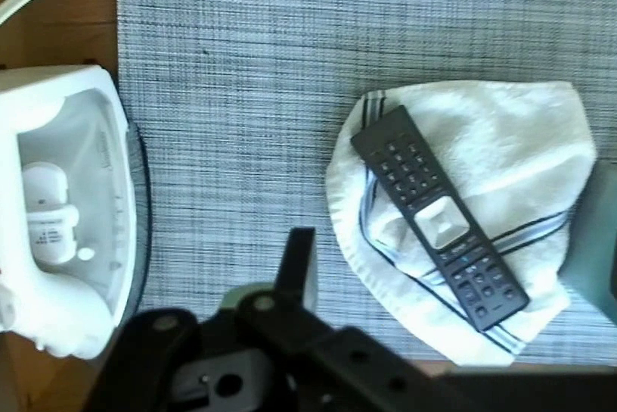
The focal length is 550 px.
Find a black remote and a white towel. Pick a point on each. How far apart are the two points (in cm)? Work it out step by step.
Black remote: at (392, 147), depth ≈ 43.0 cm
White towel: at (506, 129), depth ≈ 43.6 cm
Difference in the image plane ≈ 9.1 cm
Depth difference = 43.6 - 43.0 = 0.6 cm
Distance = √(difference in the image plane² + depth difference²) = √(9.1² + 0.6²) = 9.1 cm
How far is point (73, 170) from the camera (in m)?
0.423
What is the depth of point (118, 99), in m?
0.440
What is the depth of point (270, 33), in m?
0.454
